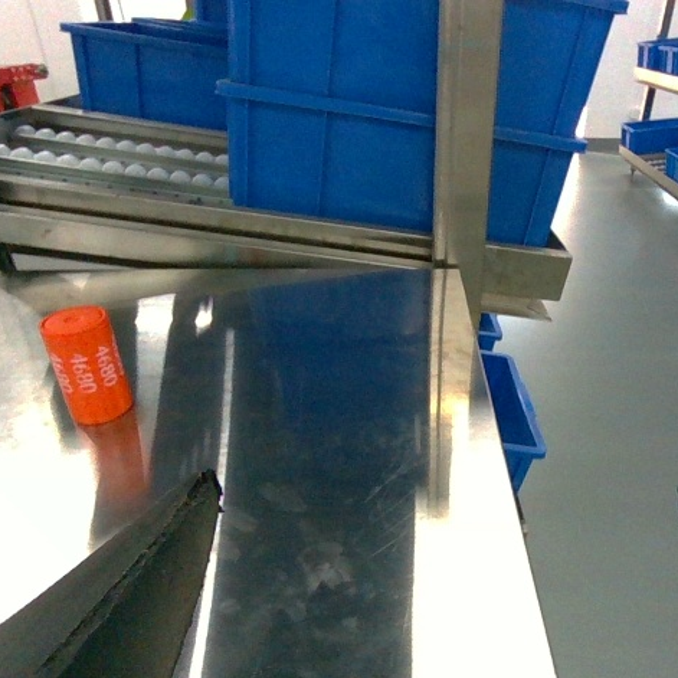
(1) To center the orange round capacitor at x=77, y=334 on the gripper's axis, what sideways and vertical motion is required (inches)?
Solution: Shift 9.7 inches to the left and 4.9 inches down.
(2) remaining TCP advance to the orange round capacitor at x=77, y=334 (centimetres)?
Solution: 28.9 centimetres.
